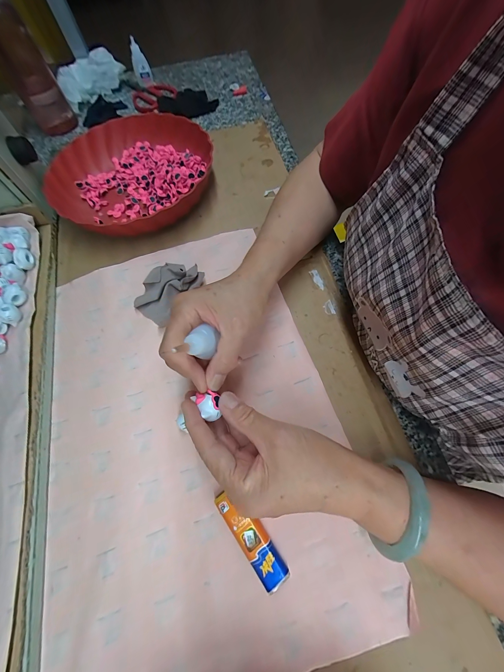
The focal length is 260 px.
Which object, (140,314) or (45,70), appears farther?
(45,70)

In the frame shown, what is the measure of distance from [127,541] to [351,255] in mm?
335

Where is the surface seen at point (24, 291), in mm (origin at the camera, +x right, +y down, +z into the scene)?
(-279, -55, 313)

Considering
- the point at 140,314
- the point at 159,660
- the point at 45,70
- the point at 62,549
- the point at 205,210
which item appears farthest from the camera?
the point at 45,70

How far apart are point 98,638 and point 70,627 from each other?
25 millimetres

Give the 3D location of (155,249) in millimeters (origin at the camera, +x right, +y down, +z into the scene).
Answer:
(-138, -125, 368)

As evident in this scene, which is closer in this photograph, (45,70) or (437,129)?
(437,129)

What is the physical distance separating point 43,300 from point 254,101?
21.74 inches

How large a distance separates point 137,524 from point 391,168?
0.369m

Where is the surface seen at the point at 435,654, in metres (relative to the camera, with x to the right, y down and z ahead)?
(0.136, 0.237, 0.190)

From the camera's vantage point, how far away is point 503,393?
14.9cm

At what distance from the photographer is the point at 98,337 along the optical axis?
315mm

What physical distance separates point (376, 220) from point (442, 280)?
3.62 inches

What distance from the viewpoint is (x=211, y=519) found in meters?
0.231

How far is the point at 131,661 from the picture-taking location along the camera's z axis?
0.655 feet

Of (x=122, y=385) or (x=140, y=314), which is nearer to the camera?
(x=122, y=385)

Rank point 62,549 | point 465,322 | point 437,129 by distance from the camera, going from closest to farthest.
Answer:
point 465,322, point 437,129, point 62,549

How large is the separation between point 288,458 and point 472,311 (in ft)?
0.442

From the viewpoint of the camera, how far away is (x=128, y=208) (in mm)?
396

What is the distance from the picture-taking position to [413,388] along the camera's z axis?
0.673 feet

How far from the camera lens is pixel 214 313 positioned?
20.8cm

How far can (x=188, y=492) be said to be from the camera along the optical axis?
0.794ft

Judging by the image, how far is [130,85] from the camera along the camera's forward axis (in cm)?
59.8
